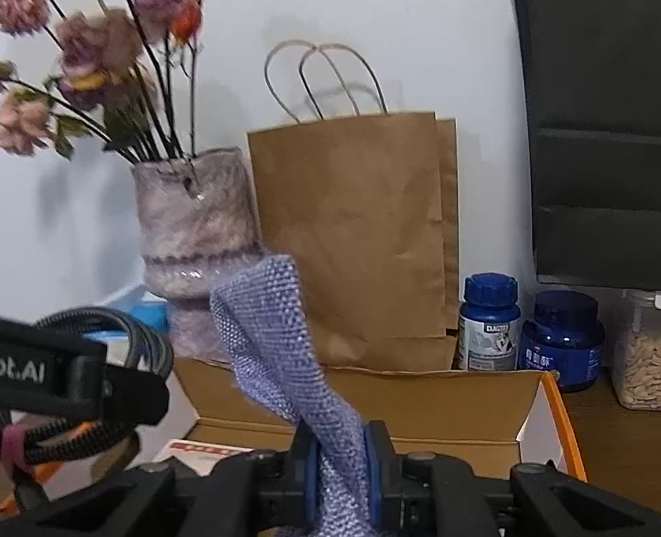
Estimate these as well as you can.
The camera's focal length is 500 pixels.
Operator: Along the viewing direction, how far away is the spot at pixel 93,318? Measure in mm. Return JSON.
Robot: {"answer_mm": 215}
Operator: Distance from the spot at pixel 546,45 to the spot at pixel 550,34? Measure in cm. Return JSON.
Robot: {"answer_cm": 1.1}
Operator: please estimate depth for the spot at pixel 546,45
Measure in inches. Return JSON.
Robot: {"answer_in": 13.9}
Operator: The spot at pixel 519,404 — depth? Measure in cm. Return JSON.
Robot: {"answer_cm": 36.9}
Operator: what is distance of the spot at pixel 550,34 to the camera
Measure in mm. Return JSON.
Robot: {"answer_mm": 349}
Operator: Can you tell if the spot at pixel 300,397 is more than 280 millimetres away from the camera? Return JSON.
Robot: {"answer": false}
